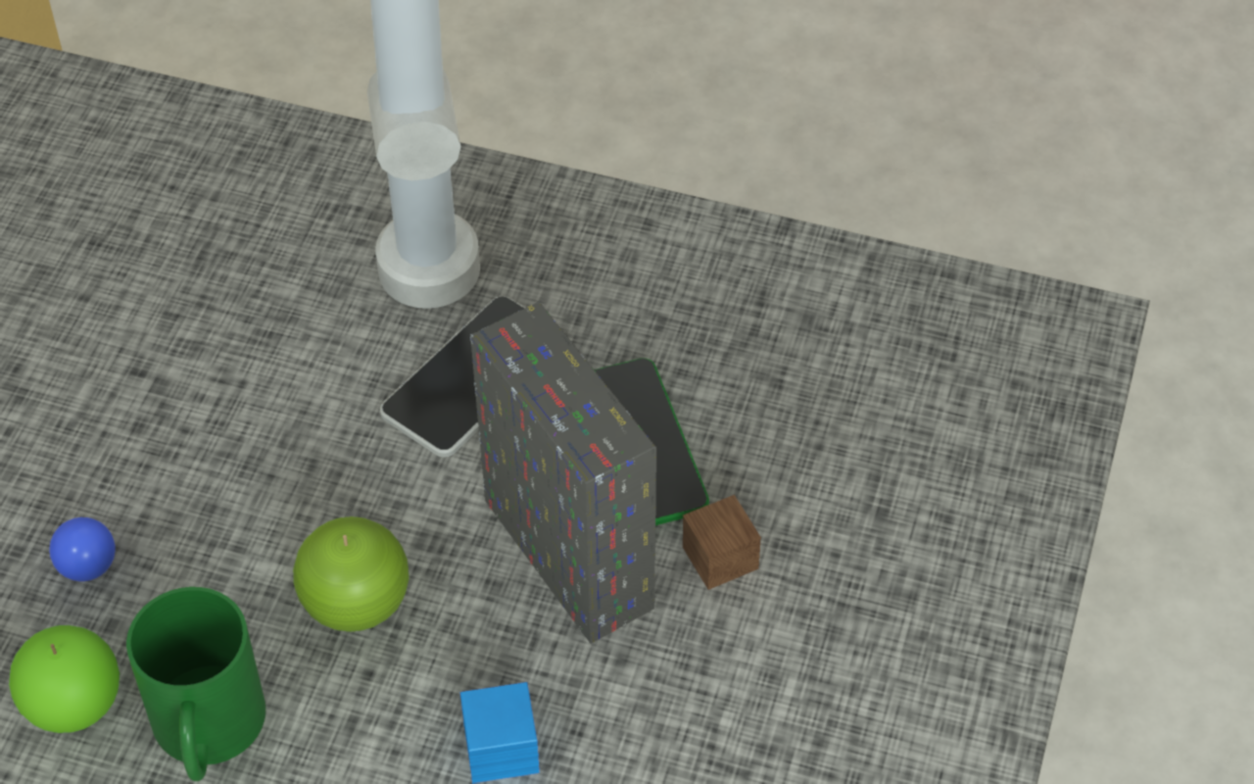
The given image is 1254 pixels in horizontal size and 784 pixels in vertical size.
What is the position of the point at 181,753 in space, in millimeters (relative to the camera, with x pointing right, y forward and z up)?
(-299, 1605, -242)

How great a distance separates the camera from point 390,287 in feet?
6.324

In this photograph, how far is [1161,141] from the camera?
3.171 meters

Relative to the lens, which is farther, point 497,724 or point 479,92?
point 479,92

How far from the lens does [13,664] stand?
166.9 cm

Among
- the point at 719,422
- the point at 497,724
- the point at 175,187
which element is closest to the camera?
the point at 497,724

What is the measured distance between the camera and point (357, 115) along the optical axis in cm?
320.5

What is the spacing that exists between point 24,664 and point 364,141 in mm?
593

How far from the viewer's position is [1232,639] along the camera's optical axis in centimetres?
270.3

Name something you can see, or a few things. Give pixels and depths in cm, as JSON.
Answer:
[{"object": "ball", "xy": [82, 549], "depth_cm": 174.2}, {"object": "block", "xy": [500, 732], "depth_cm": 164.3}]

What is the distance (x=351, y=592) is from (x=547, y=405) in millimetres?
207

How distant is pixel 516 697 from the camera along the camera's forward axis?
5.447 feet

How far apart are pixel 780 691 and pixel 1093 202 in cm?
154.5

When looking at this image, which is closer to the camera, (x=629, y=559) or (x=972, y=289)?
(x=629, y=559)

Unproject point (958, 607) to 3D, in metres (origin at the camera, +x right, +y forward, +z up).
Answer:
(0.244, 1.760, -0.158)

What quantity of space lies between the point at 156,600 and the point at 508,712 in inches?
10.01

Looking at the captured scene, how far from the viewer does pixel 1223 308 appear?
2.997 meters

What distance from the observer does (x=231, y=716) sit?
1.647 meters
